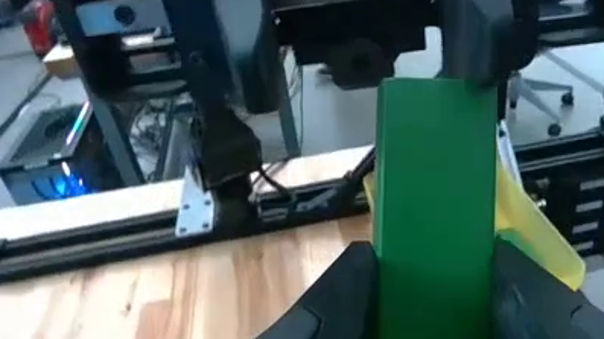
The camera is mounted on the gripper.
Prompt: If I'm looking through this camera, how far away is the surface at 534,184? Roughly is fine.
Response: 72 centimeters

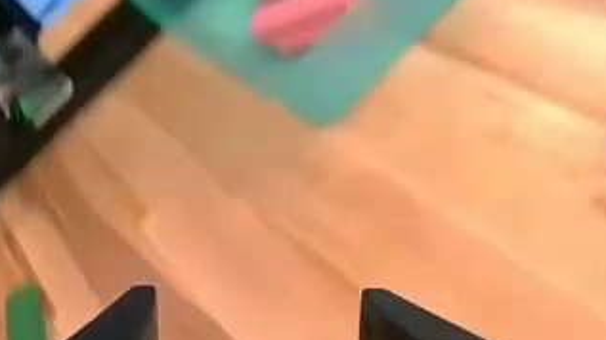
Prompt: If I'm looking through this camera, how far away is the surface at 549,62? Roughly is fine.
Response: 39 centimeters

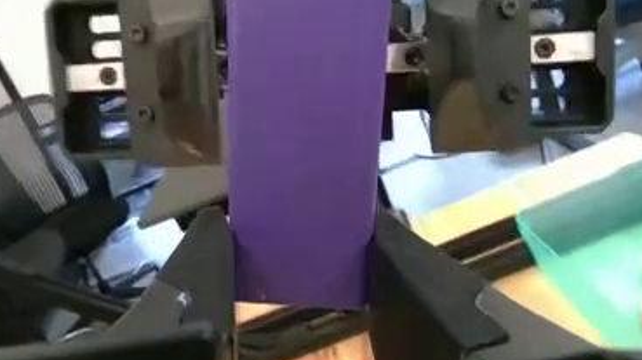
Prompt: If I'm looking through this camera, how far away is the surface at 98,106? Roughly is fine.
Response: 19 centimeters

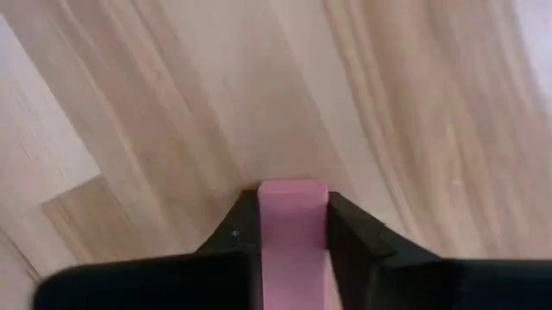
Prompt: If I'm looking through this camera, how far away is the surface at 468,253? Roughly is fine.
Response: 11 centimeters

